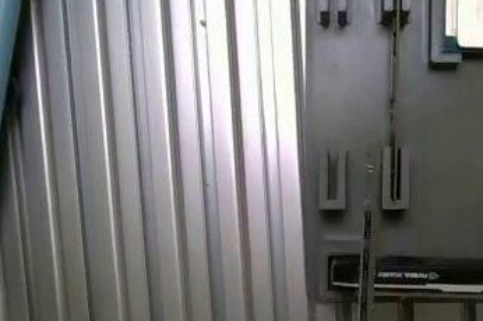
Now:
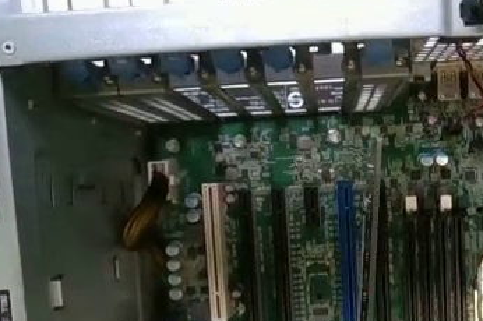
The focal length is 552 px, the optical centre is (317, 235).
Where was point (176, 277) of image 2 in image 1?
out of view
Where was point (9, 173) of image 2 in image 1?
out of view
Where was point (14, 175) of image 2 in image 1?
out of view
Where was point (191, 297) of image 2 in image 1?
out of view
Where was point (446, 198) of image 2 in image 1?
out of view
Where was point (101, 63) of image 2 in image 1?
out of view
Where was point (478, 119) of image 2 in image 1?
out of view
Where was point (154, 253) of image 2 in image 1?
out of view
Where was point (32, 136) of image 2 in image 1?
out of view
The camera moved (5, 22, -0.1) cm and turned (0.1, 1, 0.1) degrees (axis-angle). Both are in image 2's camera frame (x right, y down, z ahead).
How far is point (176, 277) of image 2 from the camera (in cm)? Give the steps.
In image 1: out of view, so can't triangulate
Depth by eye ~ 34.1 cm
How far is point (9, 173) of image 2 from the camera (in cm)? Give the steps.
In image 1: out of view, so can't triangulate
Depth by eye ~ 19.8 cm
